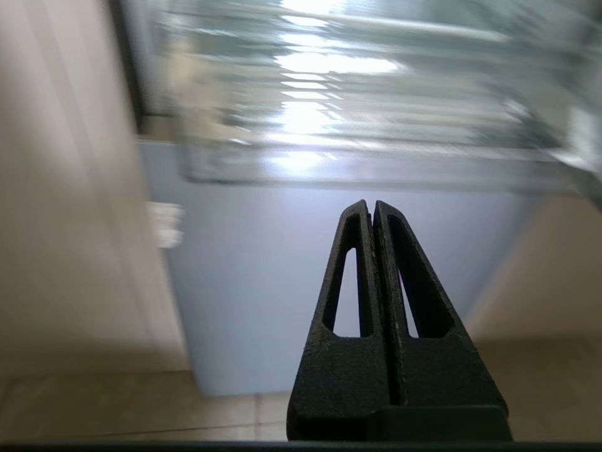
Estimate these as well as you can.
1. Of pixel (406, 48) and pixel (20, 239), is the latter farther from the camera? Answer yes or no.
yes
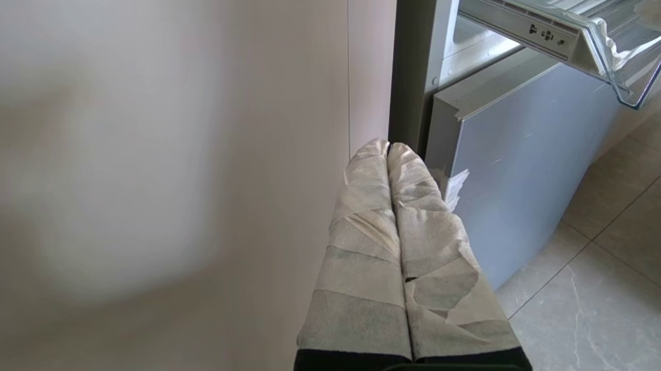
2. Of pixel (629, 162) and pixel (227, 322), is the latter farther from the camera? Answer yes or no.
no
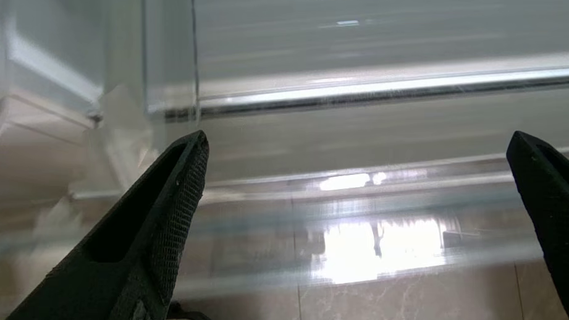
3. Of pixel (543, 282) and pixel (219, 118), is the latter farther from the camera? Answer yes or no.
no
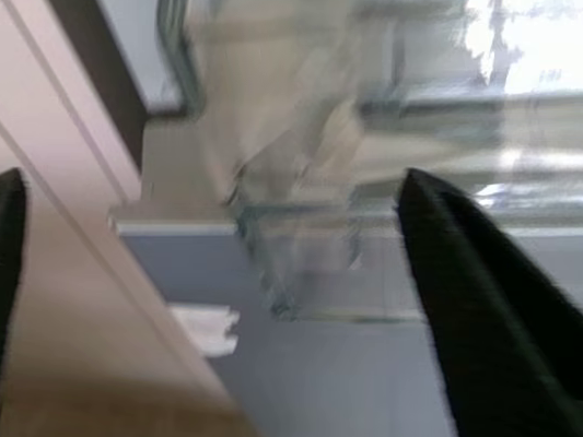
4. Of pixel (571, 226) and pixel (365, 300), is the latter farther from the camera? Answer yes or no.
yes
